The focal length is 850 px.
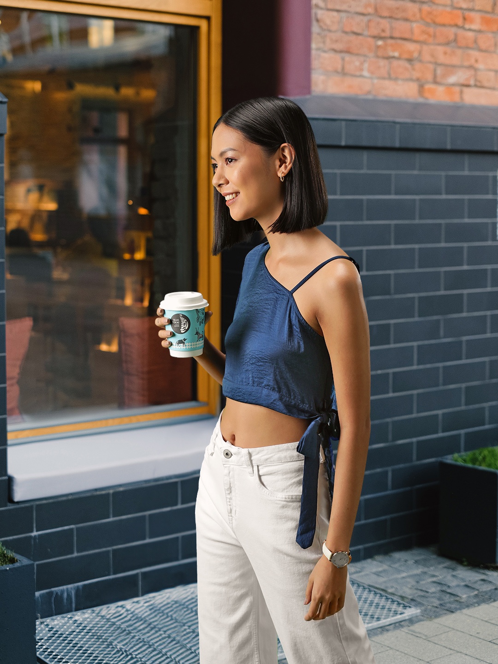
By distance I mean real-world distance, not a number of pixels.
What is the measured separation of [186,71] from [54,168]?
92 centimetres

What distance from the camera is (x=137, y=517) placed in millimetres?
4012

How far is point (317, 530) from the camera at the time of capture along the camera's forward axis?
6.82 feet

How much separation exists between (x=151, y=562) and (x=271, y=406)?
7.38ft

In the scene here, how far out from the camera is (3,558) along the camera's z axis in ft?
9.97

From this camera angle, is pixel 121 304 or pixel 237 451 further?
pixel 121 304

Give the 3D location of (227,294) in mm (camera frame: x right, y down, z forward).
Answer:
(-119, -201, 4602)

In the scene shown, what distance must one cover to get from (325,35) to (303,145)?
2.55 metres

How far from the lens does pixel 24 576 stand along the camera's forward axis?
296 cm

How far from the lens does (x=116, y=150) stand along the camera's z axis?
4.52 meters

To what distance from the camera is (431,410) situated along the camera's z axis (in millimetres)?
4844

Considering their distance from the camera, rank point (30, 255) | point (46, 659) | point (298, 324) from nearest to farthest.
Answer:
point (298, 324) → point (46, 659) → point (30, 255)

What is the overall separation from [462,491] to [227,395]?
8.81 feet

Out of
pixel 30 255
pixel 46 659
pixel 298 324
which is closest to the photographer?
pixel 298 324

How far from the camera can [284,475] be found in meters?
2.07

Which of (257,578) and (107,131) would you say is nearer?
(257,578)

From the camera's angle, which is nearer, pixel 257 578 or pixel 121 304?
pixel 257 578

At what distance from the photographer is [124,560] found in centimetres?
399

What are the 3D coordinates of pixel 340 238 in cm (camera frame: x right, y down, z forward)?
(48, -49, 443)

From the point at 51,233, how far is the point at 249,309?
95.8 inches

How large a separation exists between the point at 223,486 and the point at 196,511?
152mm

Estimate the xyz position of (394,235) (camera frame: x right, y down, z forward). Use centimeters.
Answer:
(79, -53, 462)

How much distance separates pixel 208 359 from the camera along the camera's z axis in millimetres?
2459
